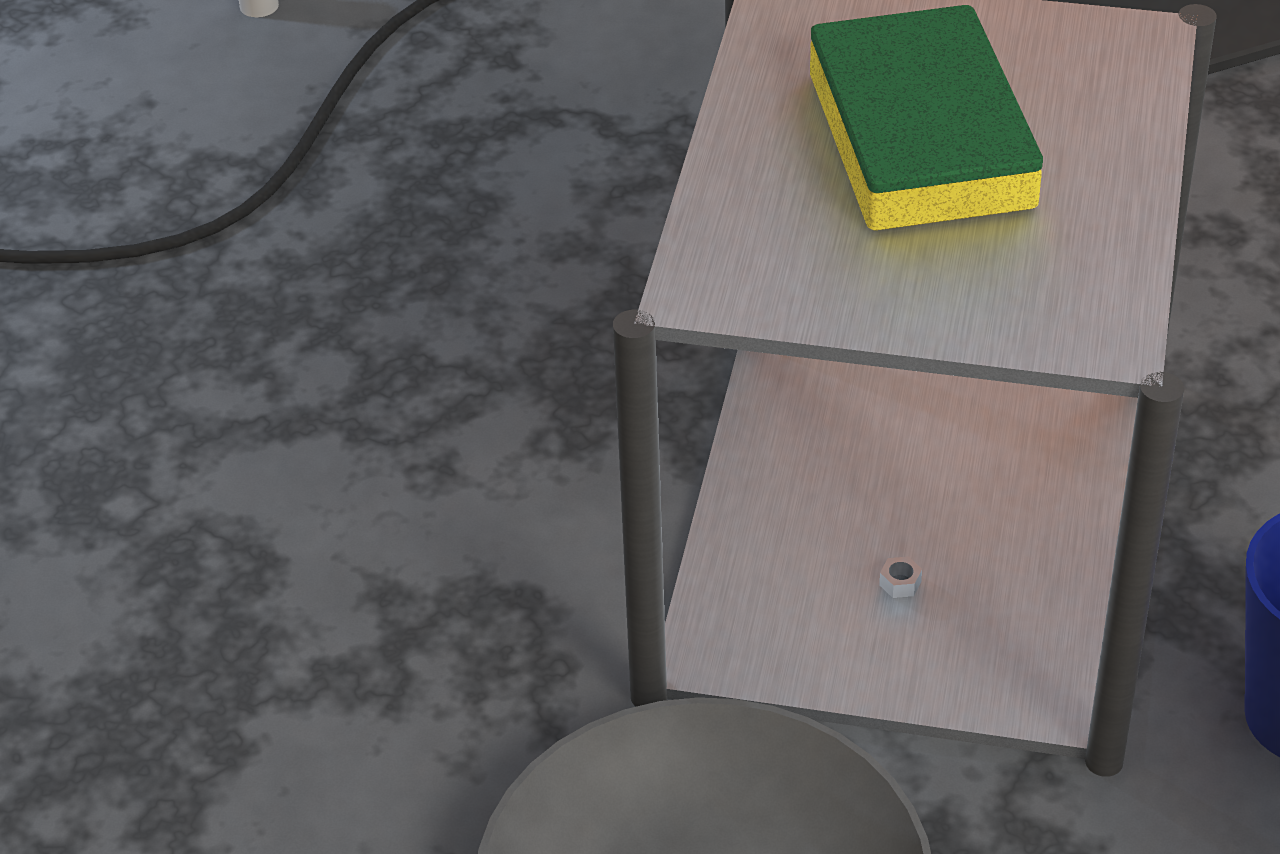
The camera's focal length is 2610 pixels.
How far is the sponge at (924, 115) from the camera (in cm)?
100.0
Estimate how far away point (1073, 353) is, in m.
0.939
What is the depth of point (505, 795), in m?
1.030
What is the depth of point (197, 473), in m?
1.209
